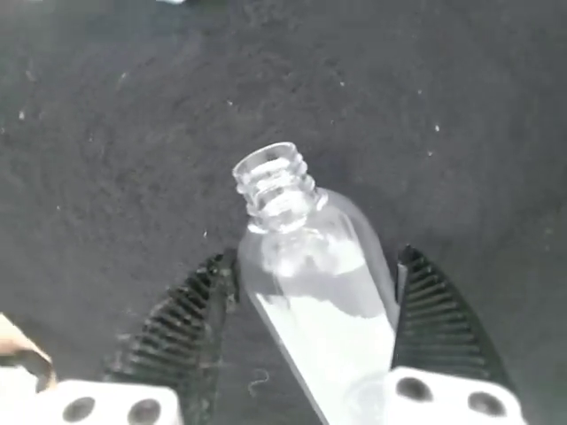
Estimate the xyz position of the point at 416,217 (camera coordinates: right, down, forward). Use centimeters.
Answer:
(4.5, 0.3, 13.0)

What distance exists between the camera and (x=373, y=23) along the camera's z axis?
10.4 centimetres

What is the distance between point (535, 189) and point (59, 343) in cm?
19.6

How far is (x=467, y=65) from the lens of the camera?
0.349 feet

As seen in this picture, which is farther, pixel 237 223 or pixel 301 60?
pixel 237 223

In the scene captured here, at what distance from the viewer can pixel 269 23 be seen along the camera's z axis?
0.352 feet

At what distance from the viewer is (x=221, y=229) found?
0.462 feet

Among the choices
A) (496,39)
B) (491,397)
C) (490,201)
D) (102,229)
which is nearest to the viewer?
(491,397)

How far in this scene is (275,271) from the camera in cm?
11.7

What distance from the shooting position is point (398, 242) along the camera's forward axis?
13.5 cm

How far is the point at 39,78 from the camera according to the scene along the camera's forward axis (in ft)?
0.398

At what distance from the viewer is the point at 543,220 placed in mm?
125

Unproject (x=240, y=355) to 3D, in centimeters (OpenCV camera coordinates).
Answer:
(-1.6, 6.2, 17.0)

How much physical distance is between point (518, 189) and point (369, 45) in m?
0.062

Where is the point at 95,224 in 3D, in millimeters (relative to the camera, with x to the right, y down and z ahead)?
(-66, 6, 146)

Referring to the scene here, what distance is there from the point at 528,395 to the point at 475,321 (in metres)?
0.101

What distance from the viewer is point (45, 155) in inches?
5.29

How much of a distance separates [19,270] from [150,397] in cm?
11.7

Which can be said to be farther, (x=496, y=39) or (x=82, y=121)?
(x=82, y=121)

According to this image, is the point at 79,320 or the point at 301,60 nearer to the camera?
the point at 301,60

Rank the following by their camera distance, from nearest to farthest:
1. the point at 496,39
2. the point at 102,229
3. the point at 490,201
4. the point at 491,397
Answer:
the point at 491,397 < the point at 496,39 < the point at 490,201 < the point at 102,229

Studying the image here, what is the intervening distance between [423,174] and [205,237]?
0.248 feet

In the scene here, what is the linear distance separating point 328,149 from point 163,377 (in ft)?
0.250
